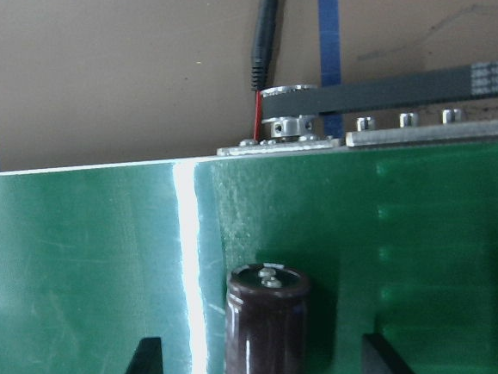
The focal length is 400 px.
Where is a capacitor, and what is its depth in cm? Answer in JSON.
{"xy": [266, 314], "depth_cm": 13.7}
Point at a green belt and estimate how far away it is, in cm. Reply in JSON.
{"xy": [64, 281], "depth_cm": 19.9}
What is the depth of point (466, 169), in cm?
13.3
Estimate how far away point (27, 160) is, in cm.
27.8
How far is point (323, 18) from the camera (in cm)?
20.2
